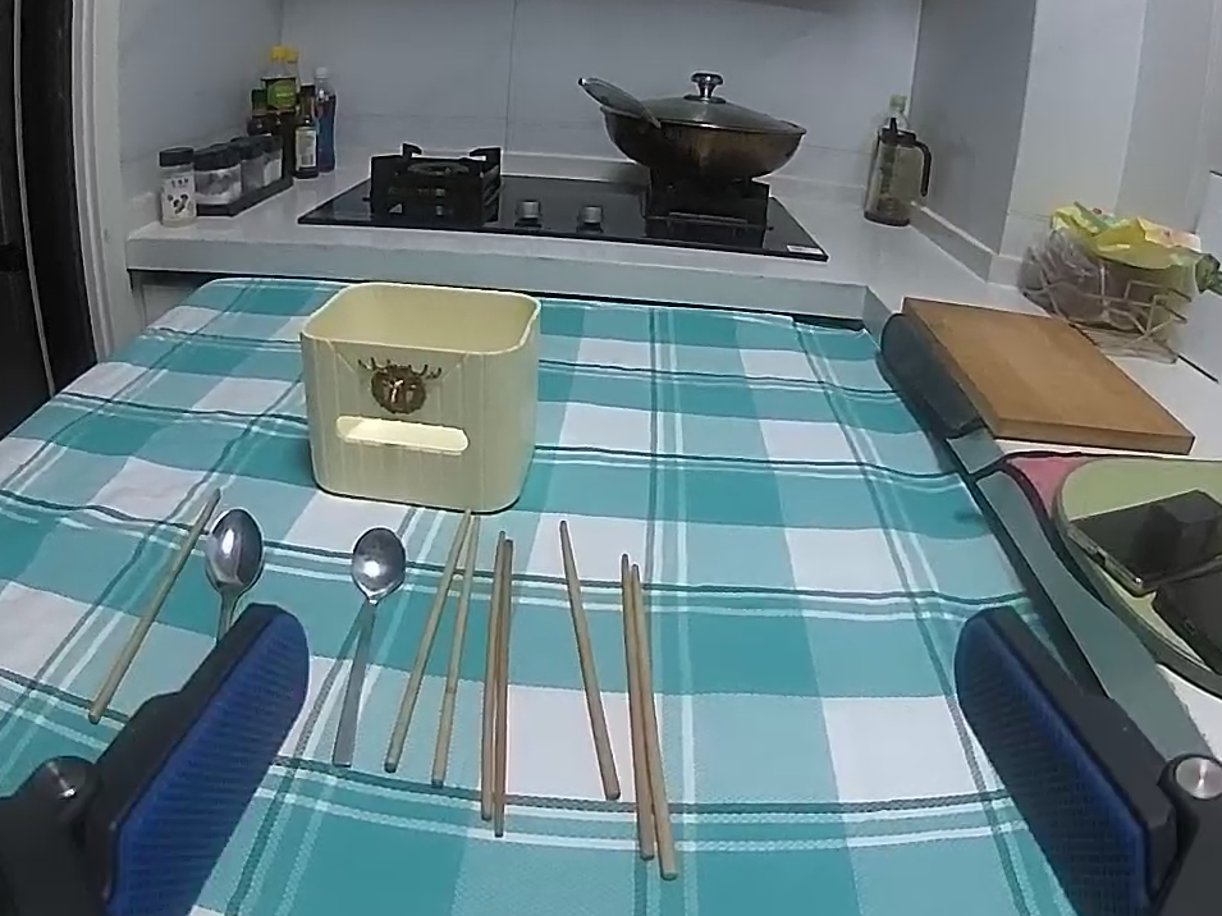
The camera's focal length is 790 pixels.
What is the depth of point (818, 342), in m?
0.931
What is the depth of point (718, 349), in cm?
87.9
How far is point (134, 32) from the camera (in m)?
0.875
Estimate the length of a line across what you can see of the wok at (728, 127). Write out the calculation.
Physical span ≈ 29.8 cm
Endpoints: (607, 127), (802, 127)
Span in the image = 802 − 607 = 195 px
